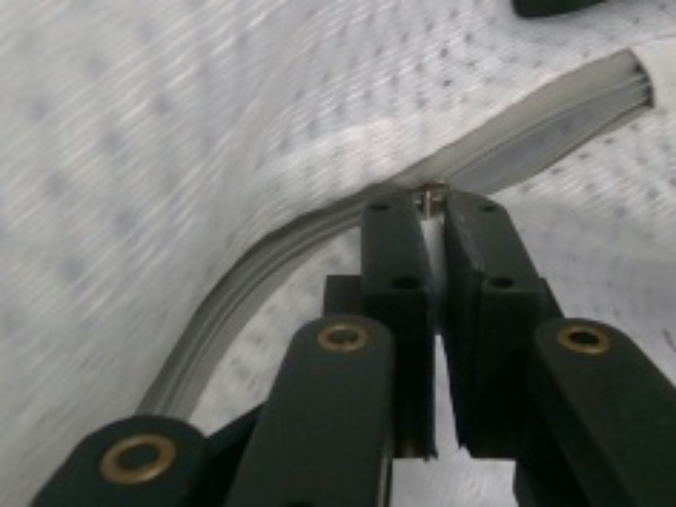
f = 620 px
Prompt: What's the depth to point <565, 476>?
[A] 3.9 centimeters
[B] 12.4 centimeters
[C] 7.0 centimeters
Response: C

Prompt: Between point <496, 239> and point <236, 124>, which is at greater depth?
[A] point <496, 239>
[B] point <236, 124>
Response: B

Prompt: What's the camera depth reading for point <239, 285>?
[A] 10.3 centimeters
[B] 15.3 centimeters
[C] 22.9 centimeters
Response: A

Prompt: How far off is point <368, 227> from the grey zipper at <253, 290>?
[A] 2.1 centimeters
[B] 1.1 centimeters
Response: A

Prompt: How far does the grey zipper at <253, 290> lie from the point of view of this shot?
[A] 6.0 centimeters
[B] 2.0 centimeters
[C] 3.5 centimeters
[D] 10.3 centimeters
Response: D

